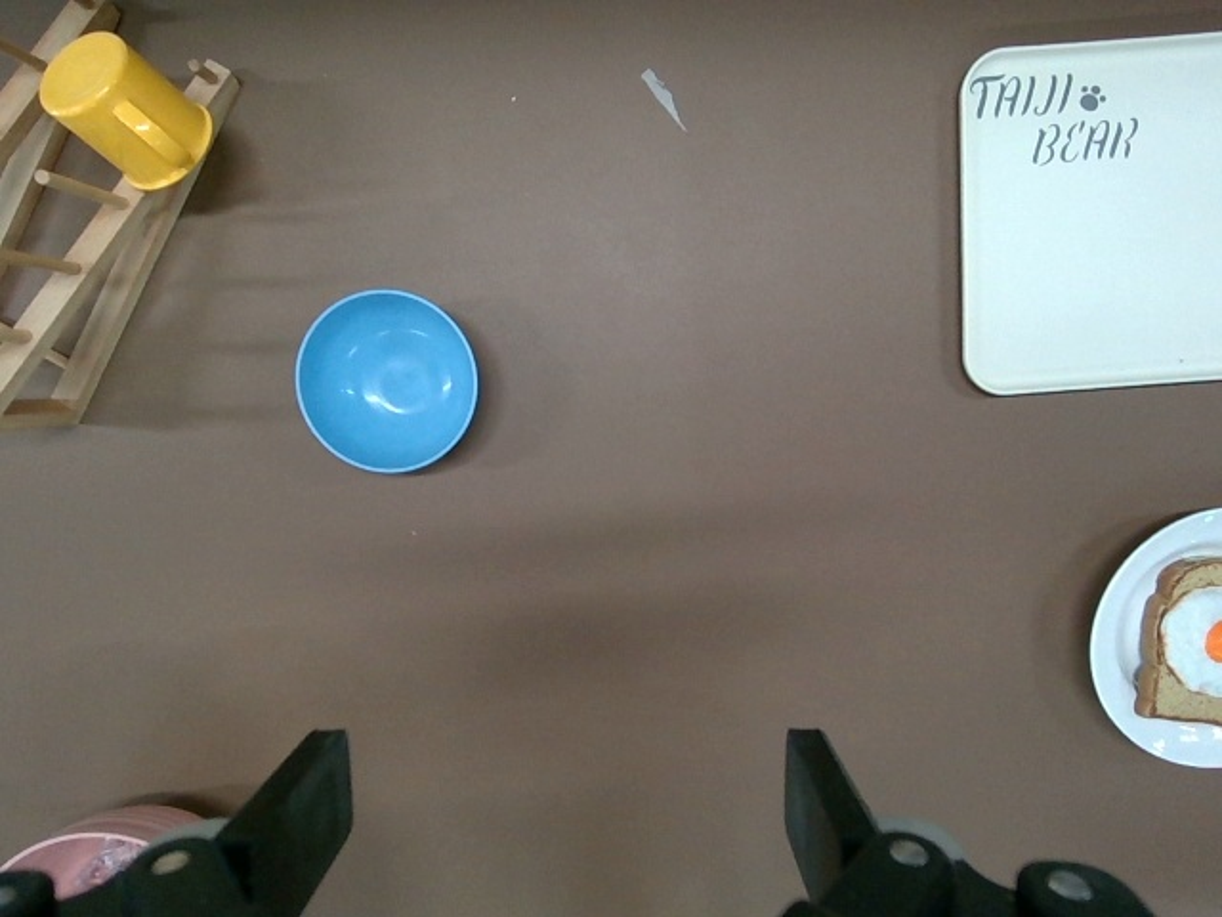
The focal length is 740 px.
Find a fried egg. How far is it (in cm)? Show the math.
Pixel: (1190, 629)
Edge pixels: (1191, 591), (1191, 688)
Apparent size = 688 − 591 = 97 px
Physical size ≈ 7.9 cm
Depth = focal length × physical size / apparent size = 740 × 7.9 / 97 = 60.3 cm
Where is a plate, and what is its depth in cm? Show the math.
Pixel: (1089, 138)
Edge pixels: (1089, 42), (1094, 386)
Apparent size = √((1094 − 1089)² + (386 − 42)²) = 344 px
Physical size ≈ 26.4 cm
Depth = focal length × physical size / apparent size = 740 × 26.4 / 344 = 56.8 cm
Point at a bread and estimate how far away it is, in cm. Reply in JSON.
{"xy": [1165, 698], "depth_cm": 59.7}
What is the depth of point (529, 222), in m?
0.578
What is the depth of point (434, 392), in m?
0.582
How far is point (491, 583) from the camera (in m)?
0.615
